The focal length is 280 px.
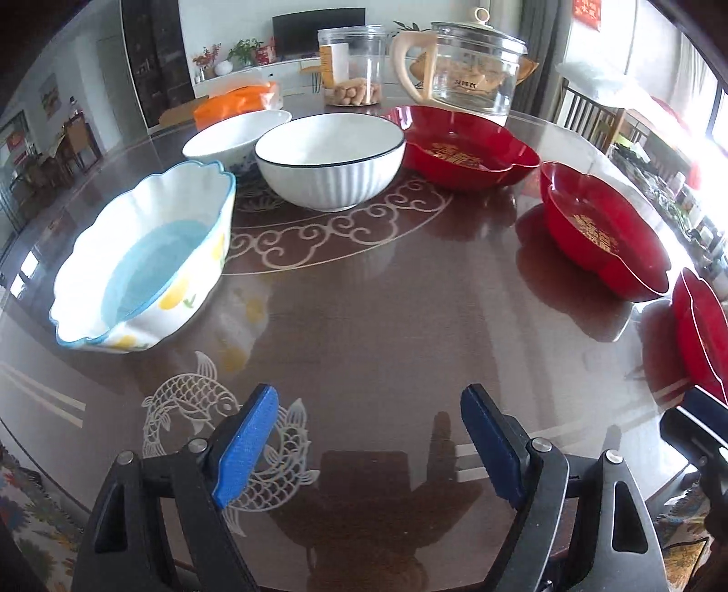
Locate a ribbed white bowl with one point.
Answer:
(330, 160)

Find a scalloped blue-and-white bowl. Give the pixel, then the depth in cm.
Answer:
[146, 260], 17.6 cm

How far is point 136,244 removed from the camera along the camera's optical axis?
185 mm

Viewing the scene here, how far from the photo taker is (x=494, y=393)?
137 mm

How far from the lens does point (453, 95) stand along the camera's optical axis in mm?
335

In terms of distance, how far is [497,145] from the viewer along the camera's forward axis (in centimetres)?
26.5

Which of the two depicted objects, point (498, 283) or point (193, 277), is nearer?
point (193, 277)

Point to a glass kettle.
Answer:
(473, 68)

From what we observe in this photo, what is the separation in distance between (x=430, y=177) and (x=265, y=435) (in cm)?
22.8

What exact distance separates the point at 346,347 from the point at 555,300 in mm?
151

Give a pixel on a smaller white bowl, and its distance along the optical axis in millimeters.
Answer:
(235, 137), 236 millimeters

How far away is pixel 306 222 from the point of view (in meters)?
0.205

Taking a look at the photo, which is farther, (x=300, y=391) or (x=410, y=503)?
(x=300, y=391)

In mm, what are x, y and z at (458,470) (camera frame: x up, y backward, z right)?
(-76, -116, 44)

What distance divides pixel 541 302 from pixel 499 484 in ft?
0.467

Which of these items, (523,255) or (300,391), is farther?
(523,255)

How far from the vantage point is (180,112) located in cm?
169.8

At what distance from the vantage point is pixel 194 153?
19.5 cm

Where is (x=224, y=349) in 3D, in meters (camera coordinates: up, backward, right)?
(-0.021, -0.148, -0.084)

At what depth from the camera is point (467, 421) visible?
107 mm

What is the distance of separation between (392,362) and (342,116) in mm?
212

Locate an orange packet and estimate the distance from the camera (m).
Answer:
(237, 103), 0.327 m
